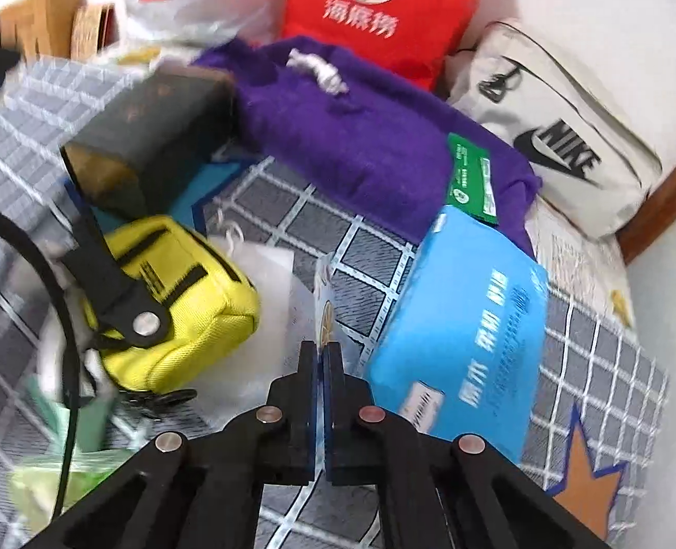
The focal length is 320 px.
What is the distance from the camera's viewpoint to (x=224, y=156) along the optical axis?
0.230 metres

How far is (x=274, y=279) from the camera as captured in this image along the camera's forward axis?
0.160 m

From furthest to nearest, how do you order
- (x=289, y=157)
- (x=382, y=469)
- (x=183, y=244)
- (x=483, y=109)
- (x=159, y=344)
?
1. (x=483, y=109)
2. (x=289, y=157)
3. (x=183, y=244)
4. (x=159, y=344)
5. (x=382, y=469)

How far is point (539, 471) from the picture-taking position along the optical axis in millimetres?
162

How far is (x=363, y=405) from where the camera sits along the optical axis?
0.088 m

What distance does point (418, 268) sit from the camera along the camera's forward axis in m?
0.162

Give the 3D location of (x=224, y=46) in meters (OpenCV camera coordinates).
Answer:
(-0.113, -0.234, 0.250)

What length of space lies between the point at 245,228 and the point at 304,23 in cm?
33.2

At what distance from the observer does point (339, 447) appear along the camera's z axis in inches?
2.82

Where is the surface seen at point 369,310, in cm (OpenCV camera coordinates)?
(2.0, 2.2, 20.0)

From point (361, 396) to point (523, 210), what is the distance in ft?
0.841

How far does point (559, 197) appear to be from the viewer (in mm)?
333

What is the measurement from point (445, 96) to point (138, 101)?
368 mm

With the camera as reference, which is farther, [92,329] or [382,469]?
[92,329]

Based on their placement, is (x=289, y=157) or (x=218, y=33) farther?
(x=218, y=33)

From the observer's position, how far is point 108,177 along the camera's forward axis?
15.1 centimetres

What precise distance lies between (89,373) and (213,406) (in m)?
0.061
